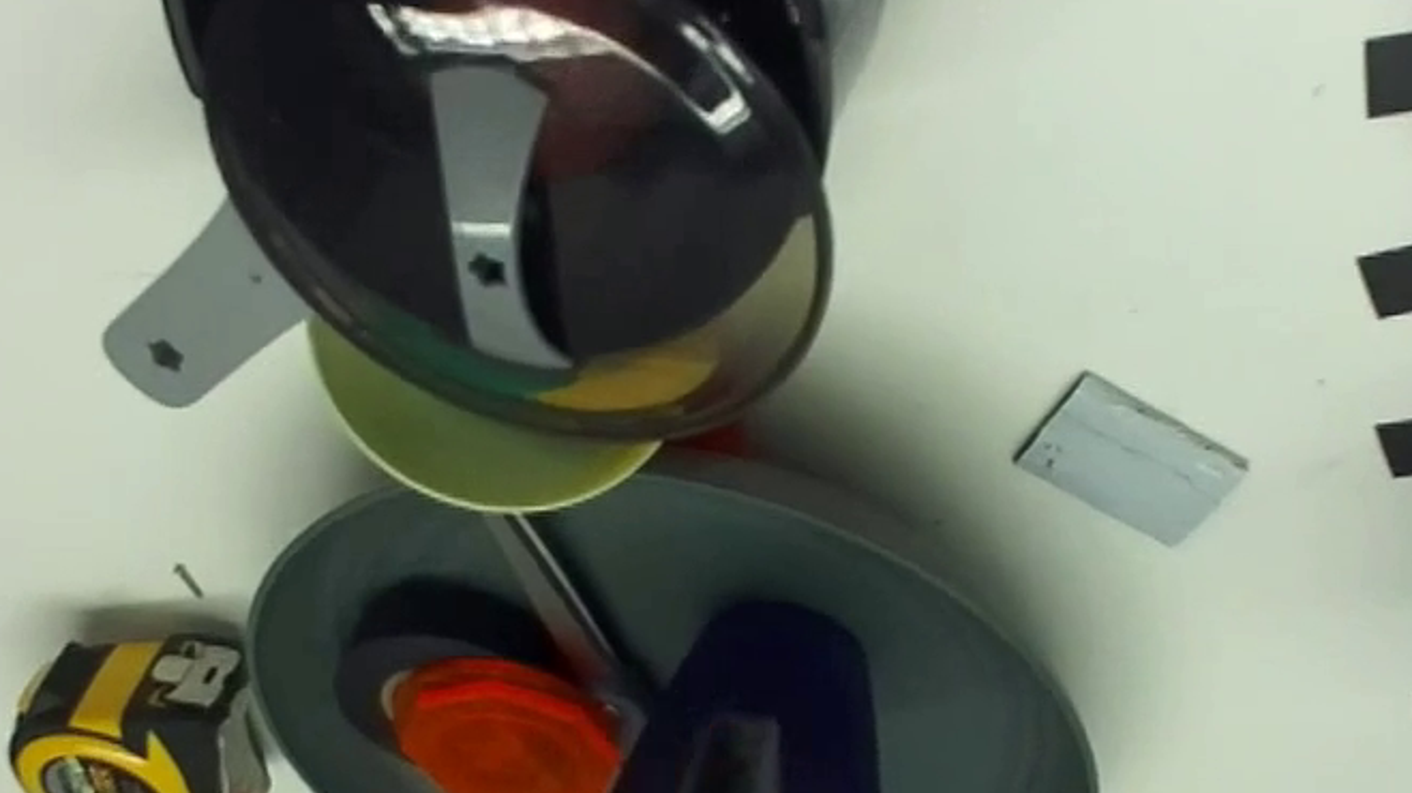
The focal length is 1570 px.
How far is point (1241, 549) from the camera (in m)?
0.431
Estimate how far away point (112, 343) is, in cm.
33.7
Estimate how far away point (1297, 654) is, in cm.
45.5
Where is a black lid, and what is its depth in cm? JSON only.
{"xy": [523, 176], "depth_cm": 26.0}
